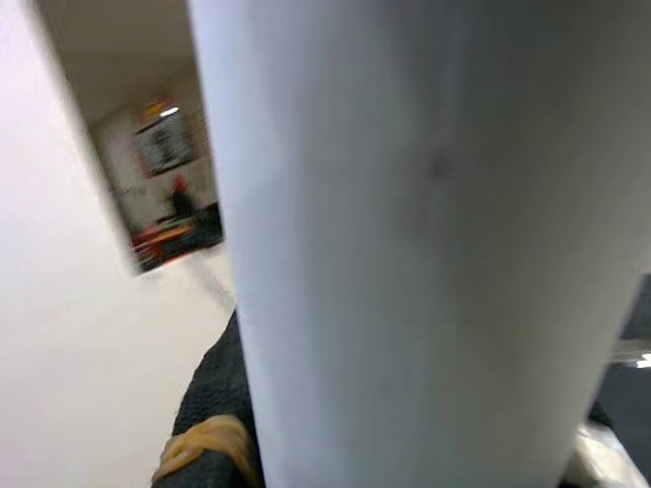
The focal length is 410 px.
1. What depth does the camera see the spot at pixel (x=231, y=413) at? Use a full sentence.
The range from the camera to the spot at pixel (x=231, y=413) is 7.0 centimeters.
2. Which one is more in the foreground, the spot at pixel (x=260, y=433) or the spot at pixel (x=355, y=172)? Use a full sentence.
In the comparison between the spot at pixel (x=260, y=433) and the spot at pixel (x=355, y=172), the closer to the camera is the spot at pixel (x=355, y=172).
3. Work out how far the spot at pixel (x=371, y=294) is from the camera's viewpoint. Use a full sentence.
The spot at pixel (x=371, y=294) is at a depth of 5.2 centimeters.
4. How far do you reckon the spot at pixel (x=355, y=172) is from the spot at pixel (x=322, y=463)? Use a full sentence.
Taking depth into account, the spot at pixel (x=355, y=172) and the spot at pixel (x=322, y=463) are 4.4 centimeters apart.
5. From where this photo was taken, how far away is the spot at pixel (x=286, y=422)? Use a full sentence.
The spot at pixel (x=286, y=422) appears at a camera distance of 6.4 centimeters.
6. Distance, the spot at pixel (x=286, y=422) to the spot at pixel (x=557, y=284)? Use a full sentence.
The segment joining the spot at pixel (x=286, y=422) and the spot at pixel (x=557, y=284) has a length of 4.4 centimeters.
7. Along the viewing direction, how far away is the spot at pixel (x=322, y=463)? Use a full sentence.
The spot at pixel (x=322, y=463) lies at roughly 6.2 centimeters from the camera.
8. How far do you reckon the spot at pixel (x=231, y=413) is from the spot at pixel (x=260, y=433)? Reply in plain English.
Straight-line distance, the spot at pixel (x=231, y=413) to the spot at pixel (x=260, y=433): 0.6 centimeters.
